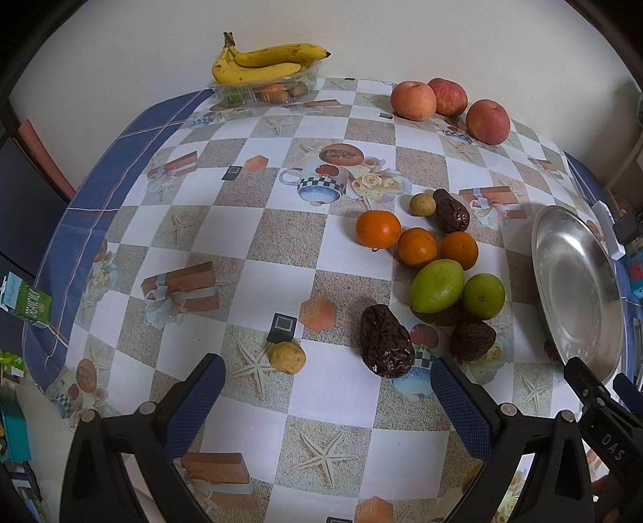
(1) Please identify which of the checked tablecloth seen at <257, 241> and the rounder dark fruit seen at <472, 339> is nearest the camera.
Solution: the rounder dark fruit
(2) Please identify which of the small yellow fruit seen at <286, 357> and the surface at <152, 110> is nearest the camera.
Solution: the small yellow fruit seen at <286, 357>
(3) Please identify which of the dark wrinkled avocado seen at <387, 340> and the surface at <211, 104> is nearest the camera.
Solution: the dark wrinkled avocado seen at <387, 340>
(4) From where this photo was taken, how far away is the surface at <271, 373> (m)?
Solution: 0.180 m
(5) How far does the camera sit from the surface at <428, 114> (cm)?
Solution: 28.1 cm
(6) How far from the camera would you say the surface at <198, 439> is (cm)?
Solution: 15.6 cm
